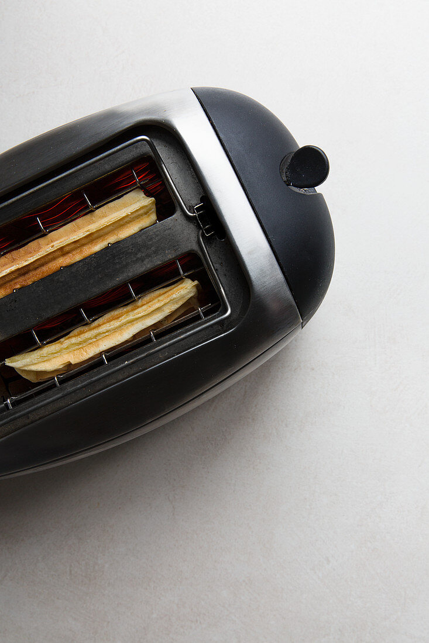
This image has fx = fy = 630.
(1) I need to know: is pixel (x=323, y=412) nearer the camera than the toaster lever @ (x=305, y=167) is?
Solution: No
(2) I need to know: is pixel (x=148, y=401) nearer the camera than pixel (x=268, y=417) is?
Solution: Yes
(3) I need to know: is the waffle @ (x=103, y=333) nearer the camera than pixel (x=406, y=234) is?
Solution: Yes
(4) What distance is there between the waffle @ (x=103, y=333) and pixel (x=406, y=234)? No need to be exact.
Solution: ~23cm
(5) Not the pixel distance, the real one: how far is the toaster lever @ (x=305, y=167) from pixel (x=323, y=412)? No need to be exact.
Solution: ~19cm
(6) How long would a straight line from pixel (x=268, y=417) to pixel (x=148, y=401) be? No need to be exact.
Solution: ~14cm
